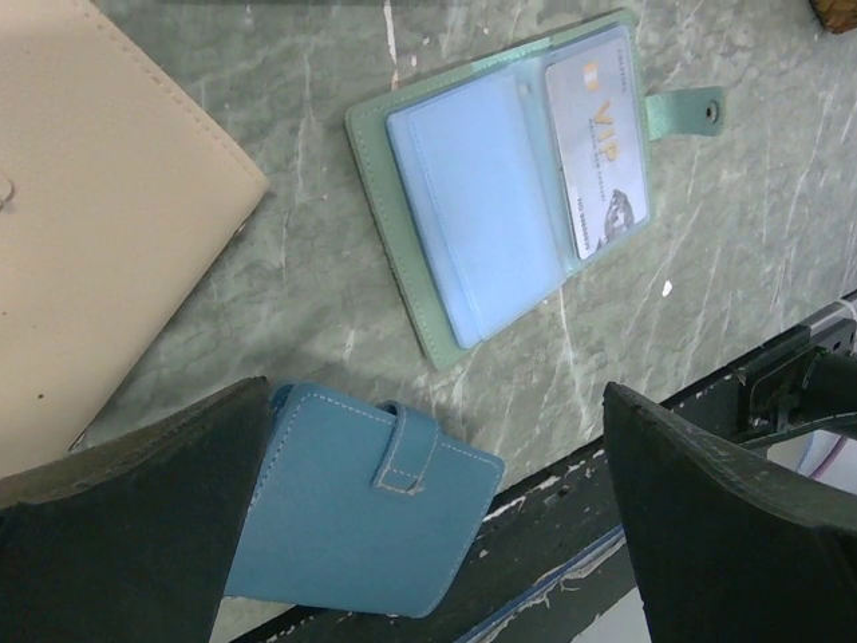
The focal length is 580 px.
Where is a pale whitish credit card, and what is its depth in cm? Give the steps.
Position in the image: (595, 103)
Endpoints: (586, 51), (619, 235)
Span in pixels = √((619 − 586)² + (235 − 51)²) = 187 px
True span ≈ 8.5 cm
Depth = focal length × true span / span in pixels = 580 × 8.5 / 187 = 26.4 cm
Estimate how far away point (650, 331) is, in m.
0.335
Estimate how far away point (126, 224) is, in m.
0.142
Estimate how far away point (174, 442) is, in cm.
10.0
